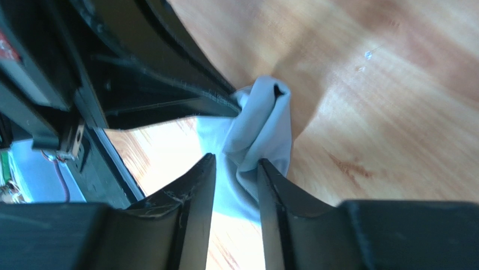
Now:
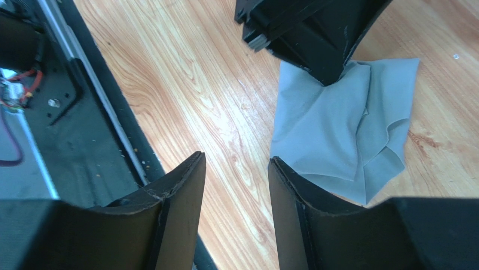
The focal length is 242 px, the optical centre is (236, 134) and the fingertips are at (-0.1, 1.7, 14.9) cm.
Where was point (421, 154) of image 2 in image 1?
[354, 185]
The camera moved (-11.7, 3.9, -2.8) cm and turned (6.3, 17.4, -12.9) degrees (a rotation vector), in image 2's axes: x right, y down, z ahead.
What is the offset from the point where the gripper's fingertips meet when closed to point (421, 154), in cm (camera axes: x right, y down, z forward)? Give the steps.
Match in image 1: (354, 185)
Lens distortion: small
Without the rotation = (354, 185) rotated by (-6.3, -17.4, 12.9) degrees = (259, 224)
Parallax in x = 259 - 421 = -162 px
Pixels from centre = 259 - 236 = 23 px
Depth = (focal length × move right - pixels from centre × move ahead) / parallax = (242 × (-11.7) - 23 × (-2.8)) / (-162) = (-2831.4 - (-64.4)) / (-162) = -2767 / (-162) = 17.1 cm
Right of the camera = (x - centre x) × depth / focal length = (421 - 236) × 17.1 / 242 = 13.1 cm
Down from the camera = (y - centre y) × depth / focal length = (154 - 134) × 17.1 / 242 = 1.4 cm
Offset = (right, down, depth) - fingertips = (13.1, 1.4, 17.1) - (-0.1, 1.7, 14.9) = (13.2, -0.3, 2.2) cm
Between the fingers? no
